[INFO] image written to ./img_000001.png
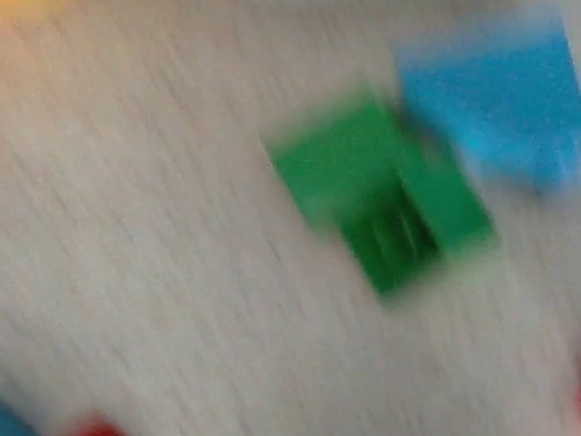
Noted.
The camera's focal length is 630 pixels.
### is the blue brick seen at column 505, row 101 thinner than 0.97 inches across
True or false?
False.

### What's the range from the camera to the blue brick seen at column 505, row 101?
~6.8 inches.

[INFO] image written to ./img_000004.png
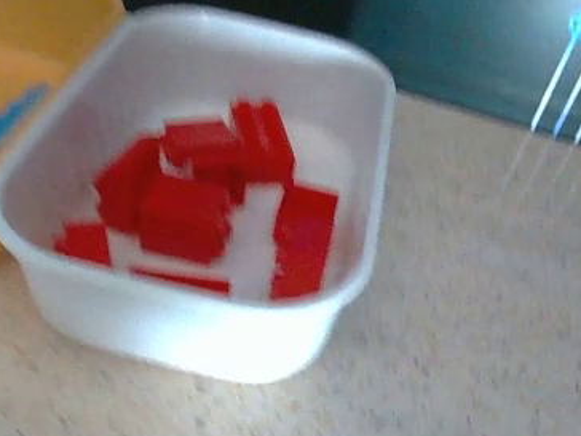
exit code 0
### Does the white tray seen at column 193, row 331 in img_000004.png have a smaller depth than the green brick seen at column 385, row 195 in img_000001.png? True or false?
False.

